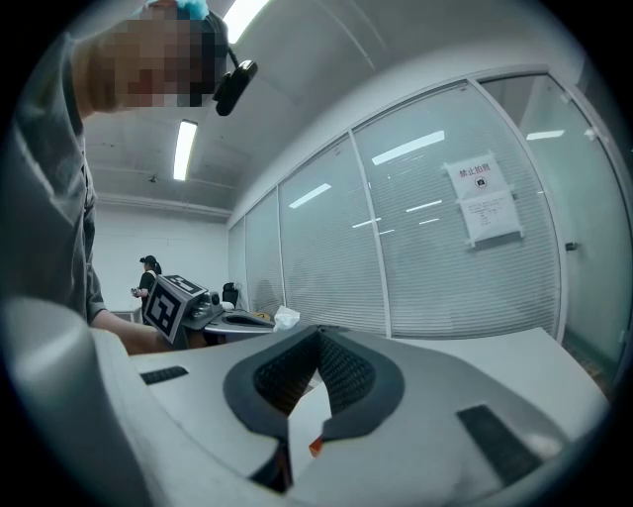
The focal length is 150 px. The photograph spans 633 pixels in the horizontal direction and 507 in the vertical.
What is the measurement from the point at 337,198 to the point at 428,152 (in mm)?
721

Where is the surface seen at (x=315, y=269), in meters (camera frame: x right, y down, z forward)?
(-0.014, 0.160, 1.281)

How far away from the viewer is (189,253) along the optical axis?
2.684 m

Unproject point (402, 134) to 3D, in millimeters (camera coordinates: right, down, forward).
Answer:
(592, -813, 790)

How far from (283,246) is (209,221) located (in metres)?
2.749

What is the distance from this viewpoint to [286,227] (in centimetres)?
159.4

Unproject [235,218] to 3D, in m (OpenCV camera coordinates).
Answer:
(-1.691, -0.691, 2.859)

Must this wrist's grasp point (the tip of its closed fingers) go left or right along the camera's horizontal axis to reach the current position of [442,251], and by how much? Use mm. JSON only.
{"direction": "right", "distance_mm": 691}

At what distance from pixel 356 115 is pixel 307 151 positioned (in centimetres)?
61.8

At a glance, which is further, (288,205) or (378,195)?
(288,205)

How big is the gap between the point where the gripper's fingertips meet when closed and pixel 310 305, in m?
1.277

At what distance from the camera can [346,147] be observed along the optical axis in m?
1.100

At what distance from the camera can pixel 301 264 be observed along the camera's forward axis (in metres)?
1.404

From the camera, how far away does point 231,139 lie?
211.4 cm

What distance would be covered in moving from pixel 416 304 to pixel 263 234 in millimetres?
1859

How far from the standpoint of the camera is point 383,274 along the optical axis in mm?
881

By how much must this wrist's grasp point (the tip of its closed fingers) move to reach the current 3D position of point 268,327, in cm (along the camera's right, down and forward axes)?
(-6.3, 5.7, 9.1)

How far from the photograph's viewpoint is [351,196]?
1.063m

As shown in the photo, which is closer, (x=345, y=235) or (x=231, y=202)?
(x=345, y=235)

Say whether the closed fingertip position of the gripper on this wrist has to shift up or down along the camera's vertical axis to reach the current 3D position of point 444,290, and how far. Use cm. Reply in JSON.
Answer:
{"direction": "down", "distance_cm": 16.0}

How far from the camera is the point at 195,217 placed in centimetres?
291.0

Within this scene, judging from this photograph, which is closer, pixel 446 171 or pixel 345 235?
pixel 446 171

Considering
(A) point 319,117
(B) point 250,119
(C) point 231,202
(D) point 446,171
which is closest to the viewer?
(D) point 446,171

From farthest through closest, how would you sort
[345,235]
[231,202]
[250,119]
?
[231,202] > [250,119] > [345,235]

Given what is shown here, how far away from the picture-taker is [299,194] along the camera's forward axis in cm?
148.0

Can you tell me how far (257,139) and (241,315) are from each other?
3048 mm

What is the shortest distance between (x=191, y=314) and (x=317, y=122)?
192.4 cm
